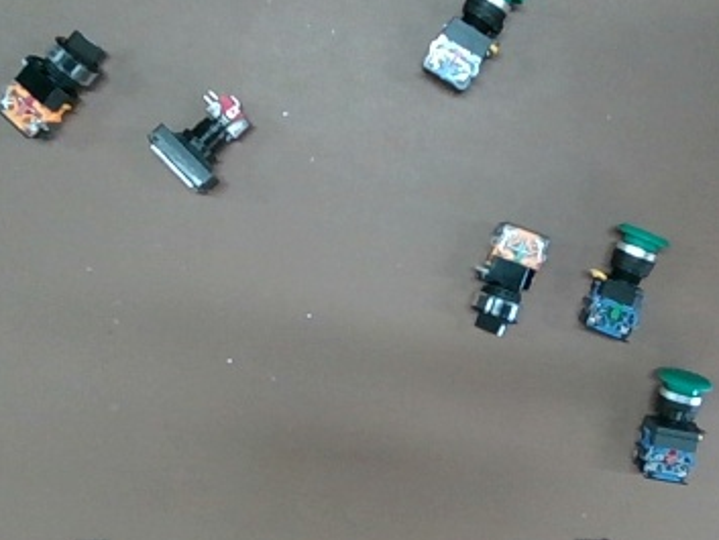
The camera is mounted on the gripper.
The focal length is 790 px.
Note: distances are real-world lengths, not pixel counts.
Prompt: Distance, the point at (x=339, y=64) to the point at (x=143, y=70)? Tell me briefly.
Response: It's about 13.8 cm.

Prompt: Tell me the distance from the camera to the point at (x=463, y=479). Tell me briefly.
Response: Somewhere near 58.7 cm.

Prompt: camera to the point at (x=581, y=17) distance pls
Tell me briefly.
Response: Approximately 54.9 cm.

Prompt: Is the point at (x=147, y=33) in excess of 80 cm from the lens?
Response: No

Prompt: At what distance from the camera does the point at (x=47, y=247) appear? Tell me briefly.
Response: Looks like 58.1 cm.

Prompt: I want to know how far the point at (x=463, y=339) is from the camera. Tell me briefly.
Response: I'd estimate 57.6 cm.

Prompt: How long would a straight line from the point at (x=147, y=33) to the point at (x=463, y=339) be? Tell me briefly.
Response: I get 31.3 cm.

